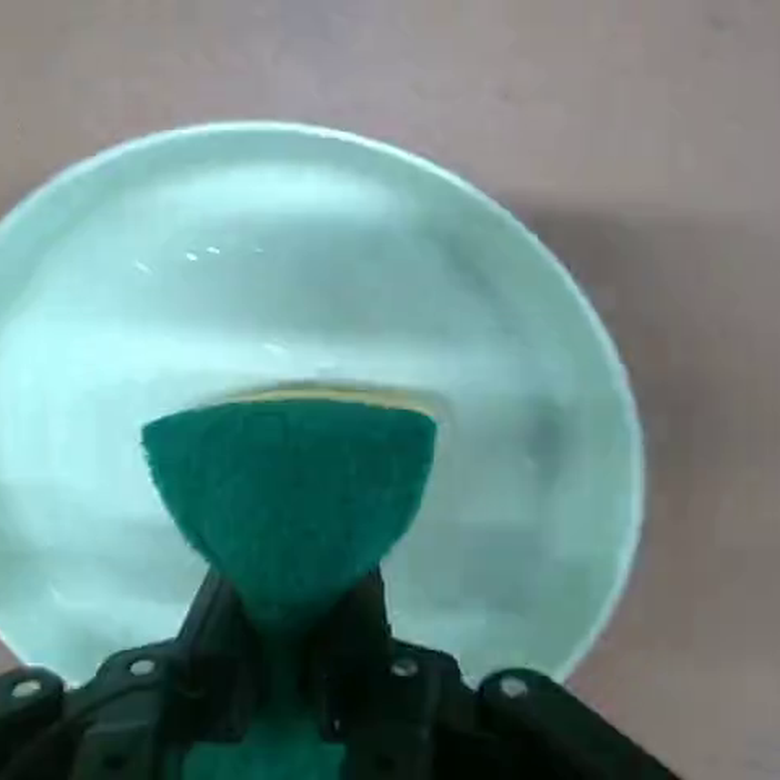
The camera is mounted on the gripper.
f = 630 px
For reaching the sponge @ x=288, y=486, does the pale mint plate @ x=52, y=311 go up or down in the picture?
Down.
Going by the photo, to move the pale mint plate @ x=52, y=311 to where the sponge @ x=288, y=486 is, would you go right or left?
Right.
Does the width of the sponge @ x=288, y=486 exceed 28mm? Yes or no?
Yes.
